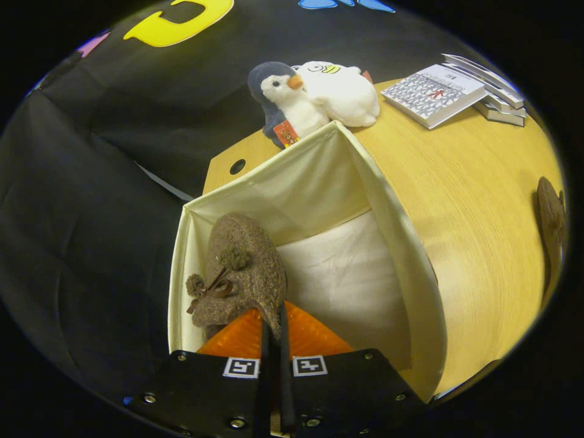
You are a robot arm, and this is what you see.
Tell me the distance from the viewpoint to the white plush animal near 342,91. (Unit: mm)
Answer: approx. 277 mm
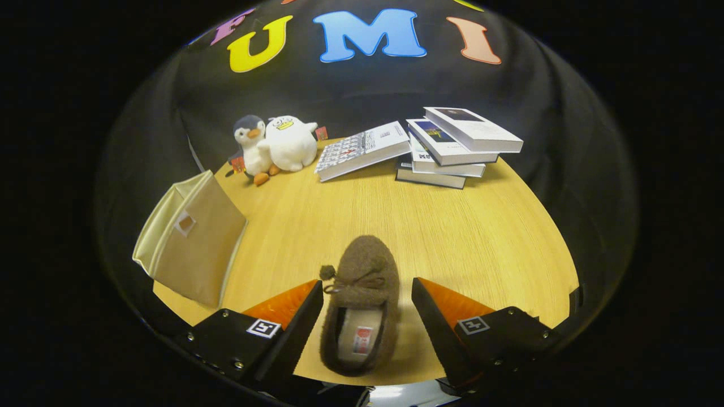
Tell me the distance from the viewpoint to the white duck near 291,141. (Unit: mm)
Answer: approx. 451 mm
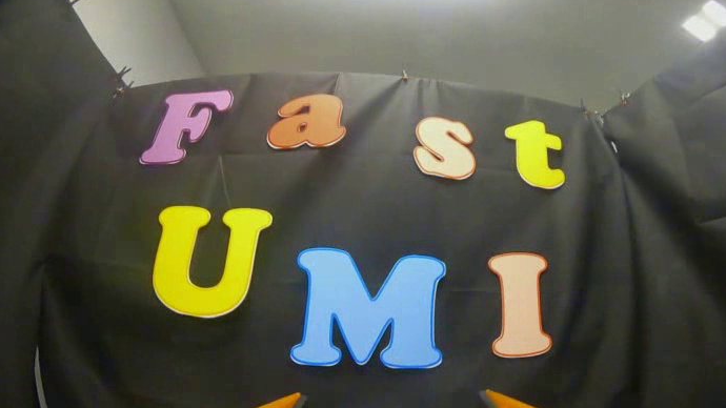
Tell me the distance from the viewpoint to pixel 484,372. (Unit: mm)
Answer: approx. 669 mm
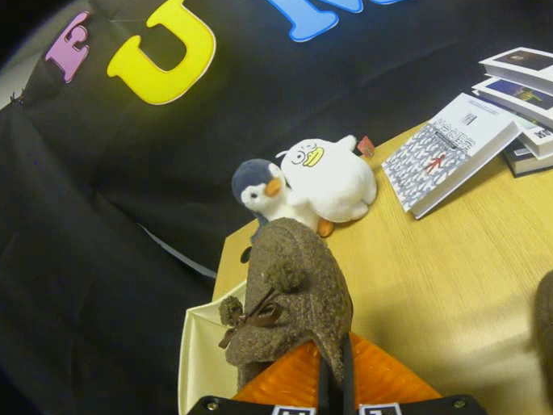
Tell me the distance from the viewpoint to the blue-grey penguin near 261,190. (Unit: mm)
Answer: approx. 460 mm
